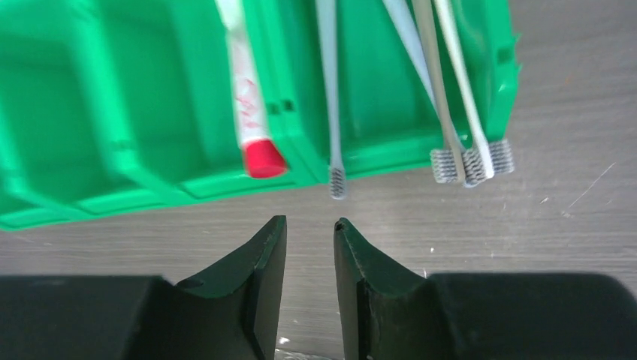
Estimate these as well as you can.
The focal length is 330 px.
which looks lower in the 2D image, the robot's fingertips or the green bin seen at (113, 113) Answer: the robot's fingertips
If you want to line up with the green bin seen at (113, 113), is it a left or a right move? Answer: left
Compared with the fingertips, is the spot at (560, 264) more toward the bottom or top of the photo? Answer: bottom
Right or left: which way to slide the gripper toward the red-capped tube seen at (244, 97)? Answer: left
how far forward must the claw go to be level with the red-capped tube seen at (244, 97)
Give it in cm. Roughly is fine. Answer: 10 cm
